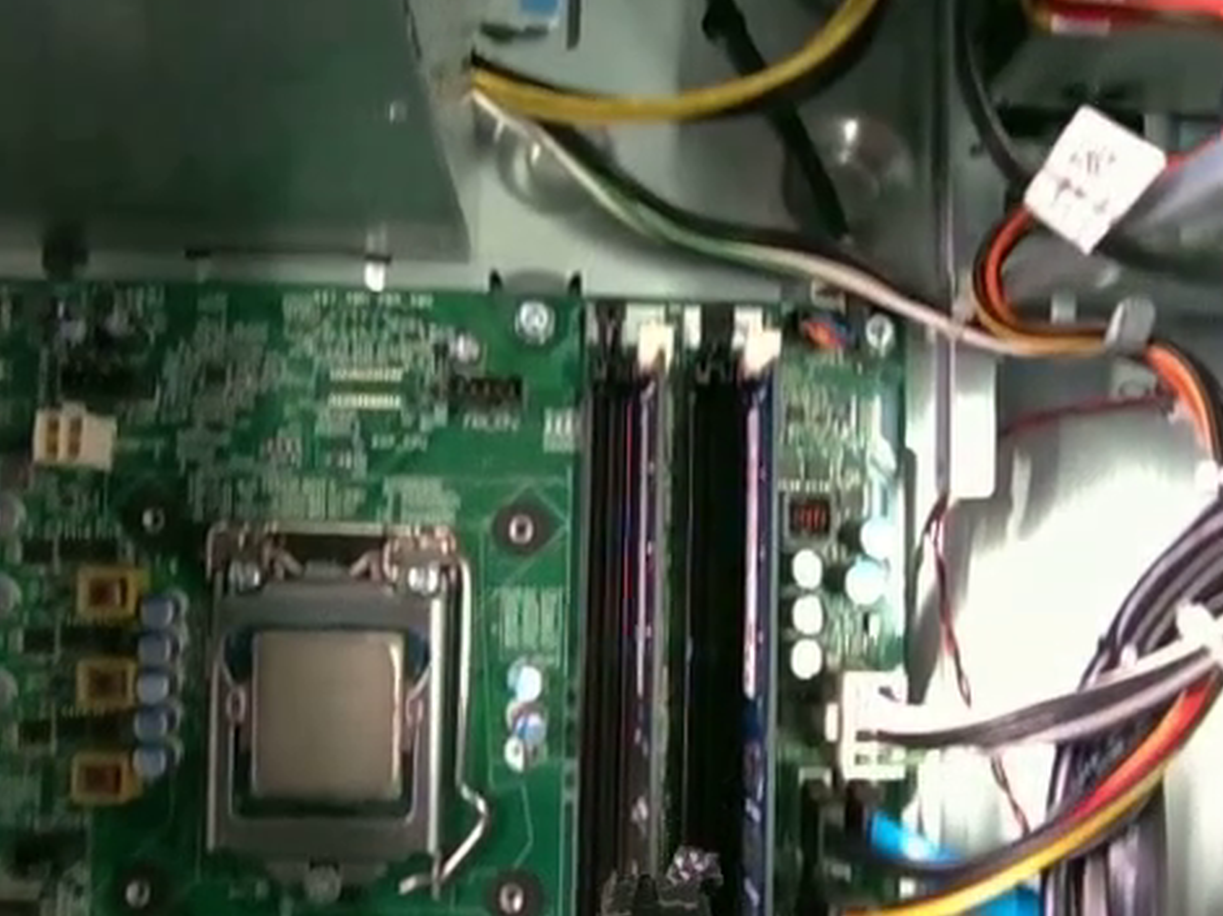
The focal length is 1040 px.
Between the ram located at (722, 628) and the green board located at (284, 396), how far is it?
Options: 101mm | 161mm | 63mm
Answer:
101mm
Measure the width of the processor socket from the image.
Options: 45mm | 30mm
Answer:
30mm
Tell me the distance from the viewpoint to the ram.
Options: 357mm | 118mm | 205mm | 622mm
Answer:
205mm
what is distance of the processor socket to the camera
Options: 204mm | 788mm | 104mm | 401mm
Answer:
204mm
